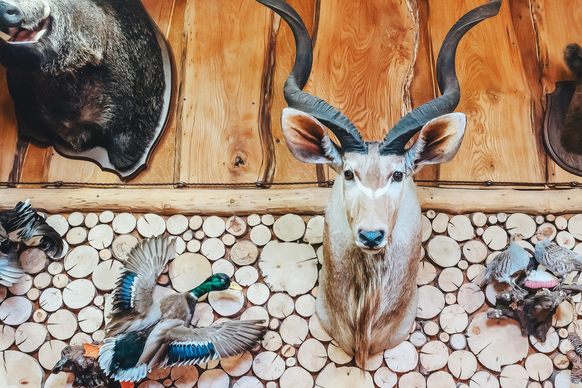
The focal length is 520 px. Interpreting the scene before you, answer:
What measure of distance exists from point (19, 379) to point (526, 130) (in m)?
2.72

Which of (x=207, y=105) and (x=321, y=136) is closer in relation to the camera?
(x=321, y=136)

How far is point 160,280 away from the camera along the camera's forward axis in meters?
2.46

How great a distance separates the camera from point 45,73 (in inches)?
109

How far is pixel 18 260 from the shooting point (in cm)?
250

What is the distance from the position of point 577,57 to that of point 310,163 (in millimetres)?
1677

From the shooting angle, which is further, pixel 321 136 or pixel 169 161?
pixel 169 161

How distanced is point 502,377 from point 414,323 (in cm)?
44

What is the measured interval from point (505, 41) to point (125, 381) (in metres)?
2.56

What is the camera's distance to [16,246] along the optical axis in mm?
2484

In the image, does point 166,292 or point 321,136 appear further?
point 166,292

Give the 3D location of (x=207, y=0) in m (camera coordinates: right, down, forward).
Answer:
(-0.47, -1.09, 2.96)

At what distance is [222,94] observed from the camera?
2.81 meters

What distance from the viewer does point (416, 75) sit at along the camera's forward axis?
2.80 metres

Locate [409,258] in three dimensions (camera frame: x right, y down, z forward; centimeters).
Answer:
(50, 27, 217)

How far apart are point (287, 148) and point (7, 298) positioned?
1.50 m

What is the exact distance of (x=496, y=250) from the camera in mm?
2465

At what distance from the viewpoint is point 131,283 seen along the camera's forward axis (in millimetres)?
2366

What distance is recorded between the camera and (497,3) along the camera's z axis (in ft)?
7.41

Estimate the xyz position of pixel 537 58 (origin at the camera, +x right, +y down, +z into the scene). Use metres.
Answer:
(1.36, -0.75, 2.85)

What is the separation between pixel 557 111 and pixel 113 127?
2.35 meters
